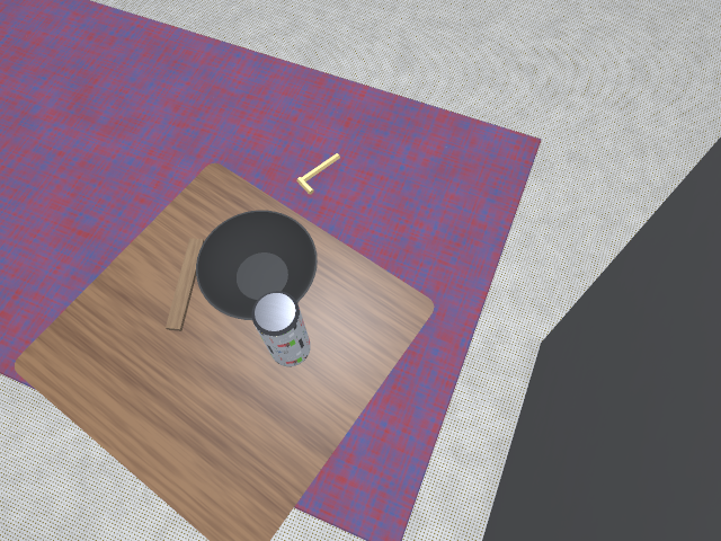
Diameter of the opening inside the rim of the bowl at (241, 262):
6.1 inches
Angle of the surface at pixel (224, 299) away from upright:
47 deg
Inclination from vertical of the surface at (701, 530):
0 deg
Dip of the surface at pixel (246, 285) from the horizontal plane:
1 deg
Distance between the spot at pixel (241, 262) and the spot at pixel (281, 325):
8.1 inches
